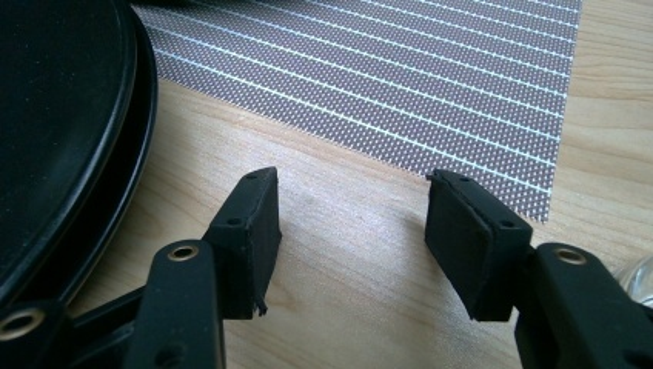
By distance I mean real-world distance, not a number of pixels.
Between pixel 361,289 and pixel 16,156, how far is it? 11.2 cm
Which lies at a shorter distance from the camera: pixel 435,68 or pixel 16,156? Pixel 16,156
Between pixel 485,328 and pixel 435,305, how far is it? 1.5 cm
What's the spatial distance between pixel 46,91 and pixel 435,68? 14.7 cm
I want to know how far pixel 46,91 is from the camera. 11.2 cm
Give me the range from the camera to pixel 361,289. 10.0 cm
